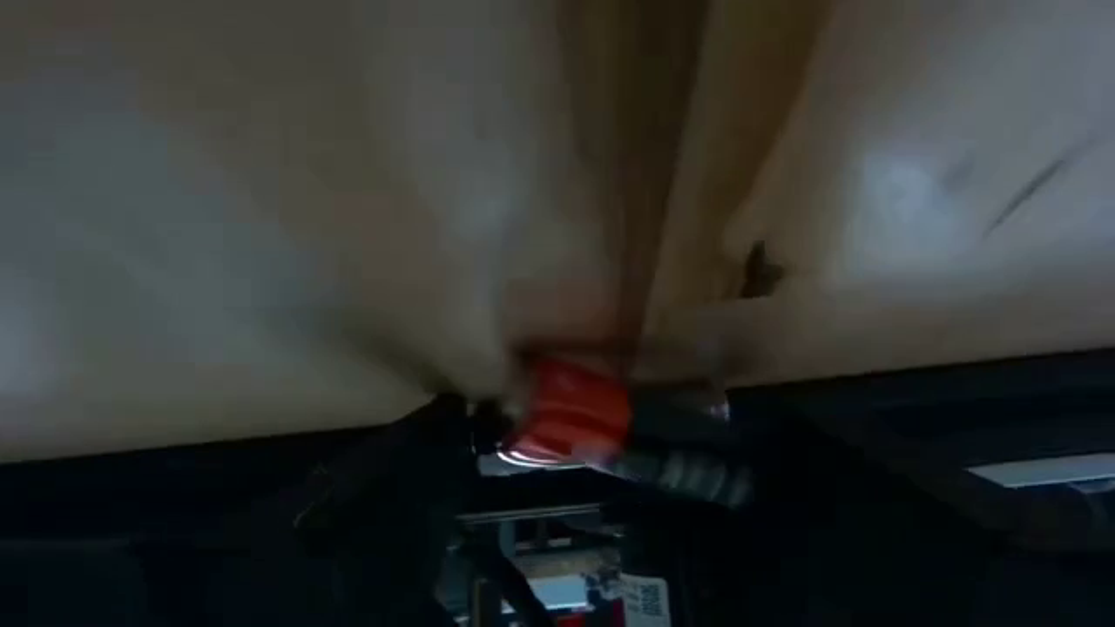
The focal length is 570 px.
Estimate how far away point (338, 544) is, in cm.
6.0
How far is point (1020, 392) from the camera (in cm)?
11.0
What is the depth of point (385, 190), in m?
0.058
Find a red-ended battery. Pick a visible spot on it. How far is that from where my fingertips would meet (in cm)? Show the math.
Where the fingertips would meet: pixel (617, 413), depth ~ 10.9 cm
Red-ended battery: pixel (567, 415), depth ~ 8.7 cm
Ahead = object depth - fingertip depth = 8.7 - 10.9 = -2.2 cm
Right of the fingertips ~ -1.0 cm
Down from the fingertips ~ -0.3 cm
Straight-line distance = sqrt(ahead**2 + right**2 + down**2) = sqrt((-2.2)**2 + (-1.0)**2 + (-0.3)**2) = 2.4 cm
